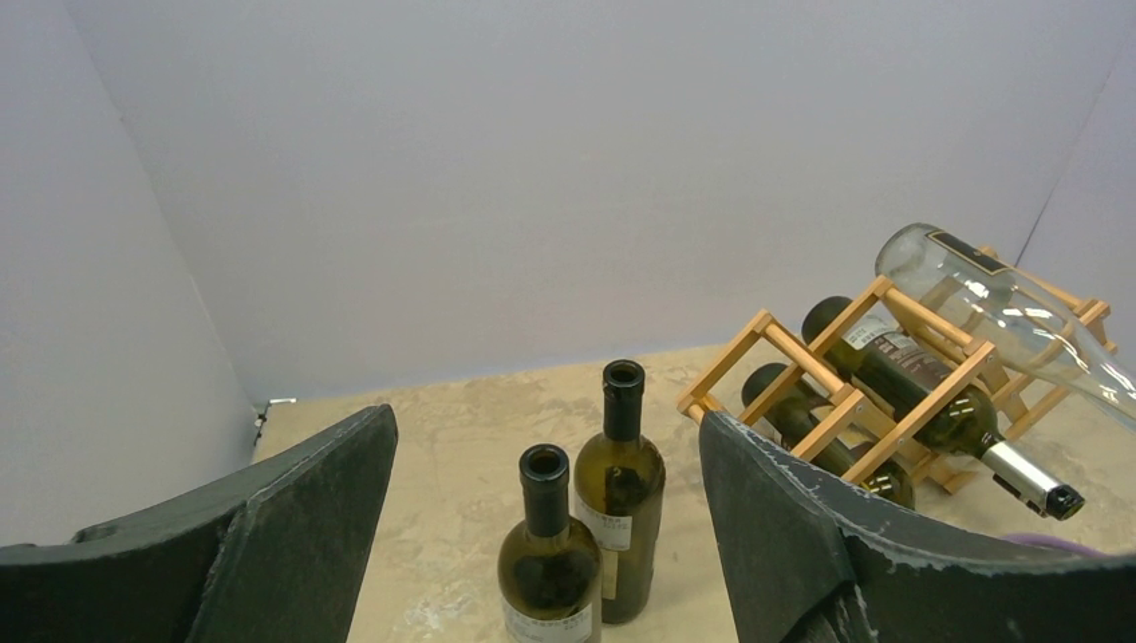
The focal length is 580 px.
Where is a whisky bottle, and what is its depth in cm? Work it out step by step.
Pixel: (953, 277)
Edge pixels: (998, 353), (1043, 288)
Size in the image = √((1043 - 998)² + (353 - 288)²) = 79 px
True size ≈ 7.4 cm
Depth = focal length · true size / size in the image = 580 · 7.4 / 79 = 54.3 cm
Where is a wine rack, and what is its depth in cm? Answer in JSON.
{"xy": [967, 354], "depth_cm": 50.6}
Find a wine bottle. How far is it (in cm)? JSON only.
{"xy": [878, 355], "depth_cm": 58.7}
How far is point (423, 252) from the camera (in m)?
0.73
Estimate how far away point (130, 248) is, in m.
0.58
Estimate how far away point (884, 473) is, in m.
0.56
